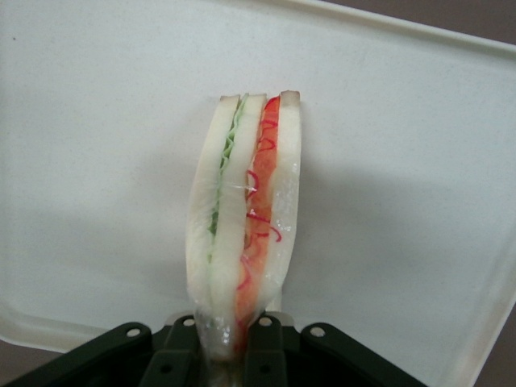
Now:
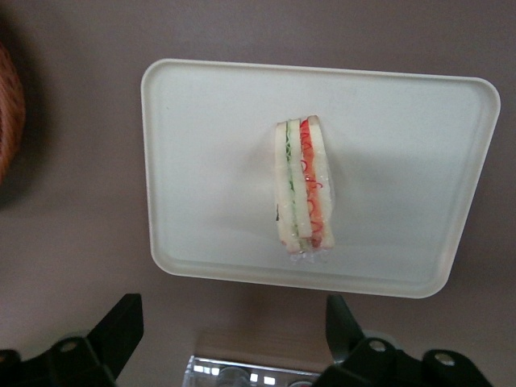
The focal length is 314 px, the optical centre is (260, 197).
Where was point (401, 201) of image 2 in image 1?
[412, 260]
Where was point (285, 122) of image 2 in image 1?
[236, 97]
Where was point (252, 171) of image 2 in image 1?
[167, 178]
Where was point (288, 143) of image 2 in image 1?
[231, 133]
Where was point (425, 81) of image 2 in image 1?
[484, 57]
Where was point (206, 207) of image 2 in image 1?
[81, 232]
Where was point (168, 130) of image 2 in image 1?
[15, 81]
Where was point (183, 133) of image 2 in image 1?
[43, 92]
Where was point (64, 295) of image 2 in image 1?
out of view
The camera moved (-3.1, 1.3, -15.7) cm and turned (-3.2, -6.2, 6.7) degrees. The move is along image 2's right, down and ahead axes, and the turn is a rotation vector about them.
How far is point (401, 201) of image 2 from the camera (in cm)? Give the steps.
Match in image 1: (412, 260)
Lens distortion: small
Without the rotation = (412, 260) rotated by (3.2, 6.2, -6.7) degrees = (461, 224)
Disparity in x = 461 - 401 = 60 px
Pixels from centre = 461 - 260 = 201 px
Depth = (focal length · move right - pixels from centre · move ahead) / disparity = (314 · (-3.1) - 201 · (-15.7)) / 60 = (-973.4 - (-3155.7)) / 60 = 2182.3 / 60 = 36.4 cm
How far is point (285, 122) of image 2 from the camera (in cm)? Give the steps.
Match in image 1: (236, 97)
Lens distortion: small
Without the rotation = (236, 97) rotated by (3.2, 6.2, -6.7) degrees = (257, 79)
Disparity in y = 79 - 122 = -43 px
Pixels from centre = 79 - 197 = -118 px
Depth = (focal length · move down - pixels from centre · move ahead) / disparity = (314 · 1.3 - (-118) · (-15.7)) / (-43) = (408.2 - 1852.6) / (-43) = -1444.4 / (-43) = 33.6 cm
